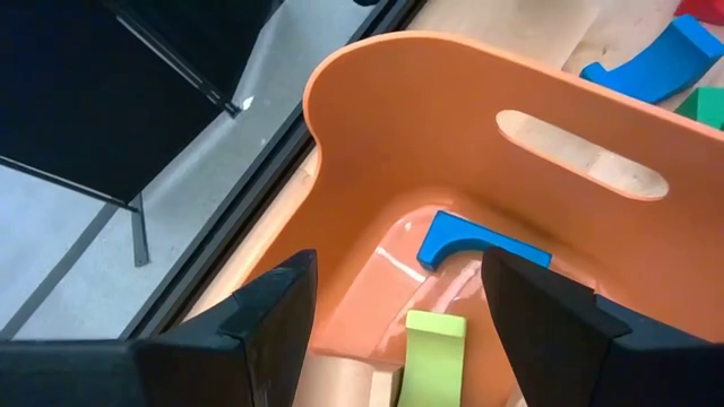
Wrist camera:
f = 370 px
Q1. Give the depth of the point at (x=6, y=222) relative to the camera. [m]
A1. 1.52 metres.

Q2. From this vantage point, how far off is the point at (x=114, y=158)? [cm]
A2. 120 centimetres.

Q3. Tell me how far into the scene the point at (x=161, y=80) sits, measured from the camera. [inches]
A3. 45 inches.

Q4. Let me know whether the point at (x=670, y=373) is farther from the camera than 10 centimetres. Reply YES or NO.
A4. NO.

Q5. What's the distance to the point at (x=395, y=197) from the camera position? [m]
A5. 0.22 metres.

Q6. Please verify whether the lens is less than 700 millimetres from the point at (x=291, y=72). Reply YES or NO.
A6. NO.

